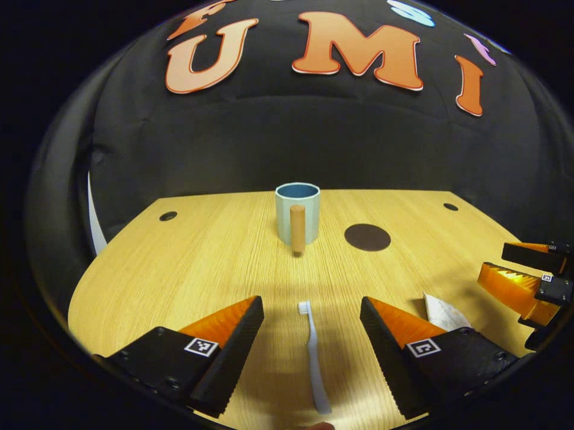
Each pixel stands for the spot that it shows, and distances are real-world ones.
[request] distance between the spot at pixel column 198, row 304 and the spot at pixel column 149, row 217?
[reply] 0.373 m
[request] Please tell me whether the spot at pixel column 418, row 129 or the spot at pixel column 320, row 289 is farther from the camera.
[reply] The spot at pixel column 418, row 129
[request] Tell me which of the spot at pixel column 149, row 217 and the spot at pixel column 220, row 302 is more distant from the lens.
[reply] The spot at pixel column 149, row 217
[request] i need the depth for the spot at pixel column 400, row 159
[reply] 0.459 m
[request] Check if the spot at pixel column 379, row 131 is closer to camera than the spot at pixel column 198, row 304.
[reply] Nope
[request] how far is the spot at pixel column 400, row 159 from the spot at pixel column 220, row 302 in real life
[reply] 0.572 m
